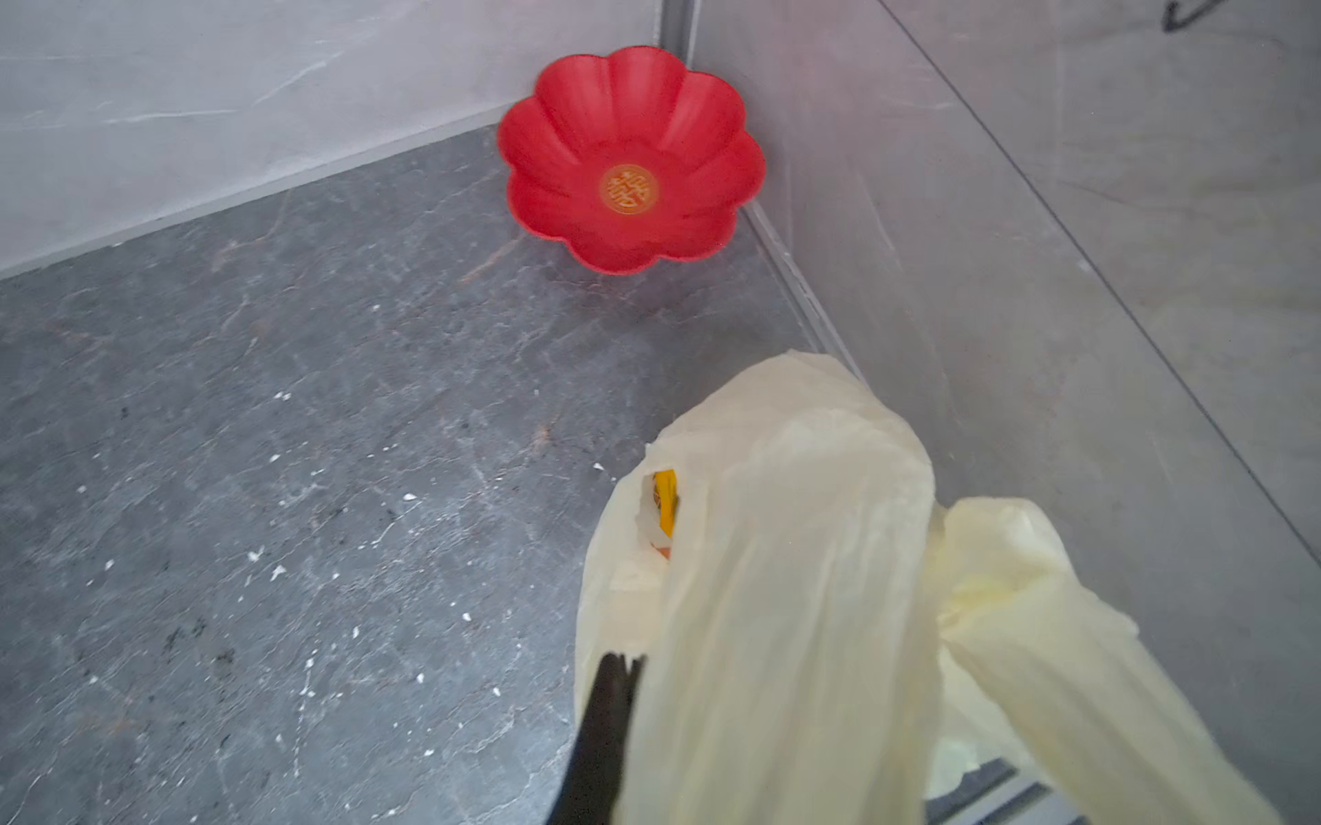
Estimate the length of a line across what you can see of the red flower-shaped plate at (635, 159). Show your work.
Real size ≈ 23.8 cm
Edge pixels: (509, 183), (748, 135)
Size in pixels = sqrt((748 - 509)^2 + (183 - 135)^2) = 244 px
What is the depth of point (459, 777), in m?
0.34
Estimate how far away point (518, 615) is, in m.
0.37
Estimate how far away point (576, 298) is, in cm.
45.5
